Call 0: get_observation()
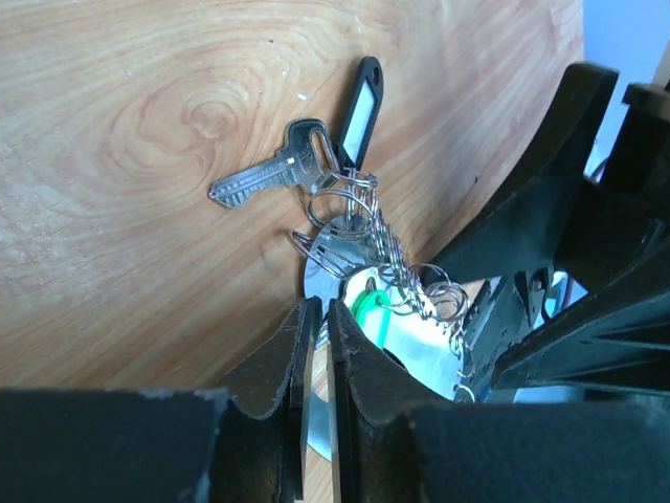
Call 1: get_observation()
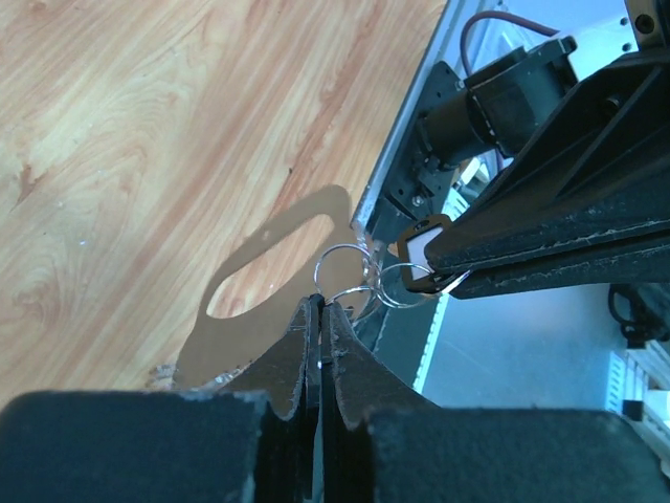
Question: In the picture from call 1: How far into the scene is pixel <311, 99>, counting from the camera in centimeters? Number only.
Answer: 39.2

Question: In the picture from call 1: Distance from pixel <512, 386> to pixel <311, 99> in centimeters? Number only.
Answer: 36.1

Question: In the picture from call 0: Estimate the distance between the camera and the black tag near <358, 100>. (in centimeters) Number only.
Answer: 16.7

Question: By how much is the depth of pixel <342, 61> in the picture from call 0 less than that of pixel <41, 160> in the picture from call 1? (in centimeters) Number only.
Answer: 9.1

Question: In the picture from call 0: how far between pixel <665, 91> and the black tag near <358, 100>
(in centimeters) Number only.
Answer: 12.8

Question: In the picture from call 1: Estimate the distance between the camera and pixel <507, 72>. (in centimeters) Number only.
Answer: 35.7

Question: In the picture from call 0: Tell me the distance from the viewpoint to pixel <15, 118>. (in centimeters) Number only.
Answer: 8.3

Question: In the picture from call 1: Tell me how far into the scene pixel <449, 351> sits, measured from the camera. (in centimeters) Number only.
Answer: 43.6

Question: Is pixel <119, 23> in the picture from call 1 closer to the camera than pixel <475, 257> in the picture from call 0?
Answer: no

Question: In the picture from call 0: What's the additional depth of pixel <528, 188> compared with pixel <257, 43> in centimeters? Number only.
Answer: 7.5

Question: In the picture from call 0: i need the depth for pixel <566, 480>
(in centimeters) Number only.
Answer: 3.2

